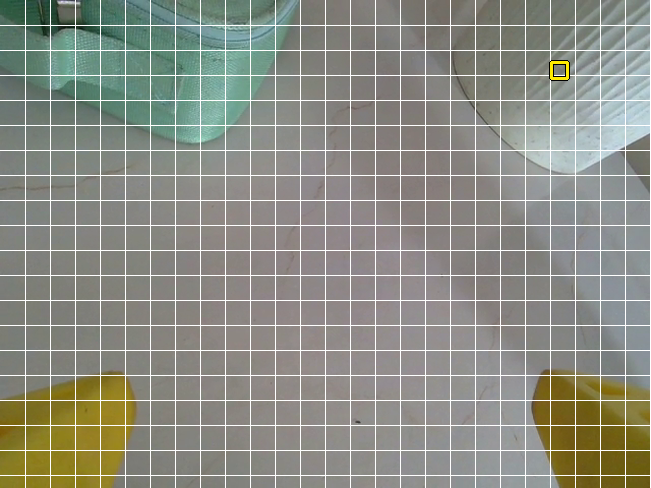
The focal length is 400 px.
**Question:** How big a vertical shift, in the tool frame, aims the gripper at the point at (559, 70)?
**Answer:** 58 millimeters up.

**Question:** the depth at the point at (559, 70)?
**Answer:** 357 millimeters.

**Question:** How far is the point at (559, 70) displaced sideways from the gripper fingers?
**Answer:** 207 millimeters right.

